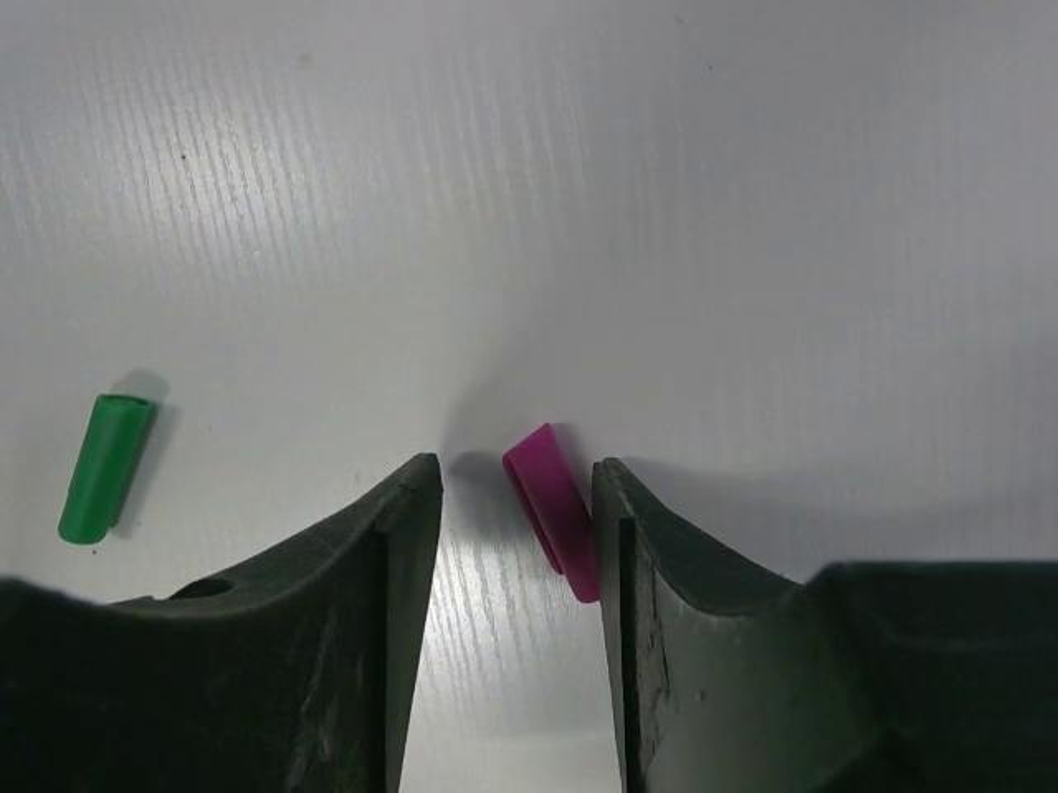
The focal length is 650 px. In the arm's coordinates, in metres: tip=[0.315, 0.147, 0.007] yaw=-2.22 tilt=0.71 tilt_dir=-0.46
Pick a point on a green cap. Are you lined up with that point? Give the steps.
Green cap: pixel (119, 425)
Where the gripper would land if it went straight down: (528, 465)
Gap right in the picture: about -0.100 m
Gap up in the picture: about 0.007 m
Picture right, in the arm's axes = (cos(yaw), sin(yaw)) = (cos(-2.22), sin(-2.22)) = (-0.605, -0.797)
Picture up, in the arm's axes = (-sin(yaw), cos(yaw)) = (0.797, -0.605)
Move = gap right * picture right + gap up * picture up = -0.100 * (-0.605, -0.797) + 0.007 * (0.797, -0.605) = (0.066, 0.075) m
Target = tip + move = (0.315, 0.147) + (0.066, 0.075) = (0.381, 0.222) m
Length of the move = sqrt(0.066^2 + 0.075^2) = 0.100 m
Lined up (within 0.02 m)? 0.100 >= 0.02, so no
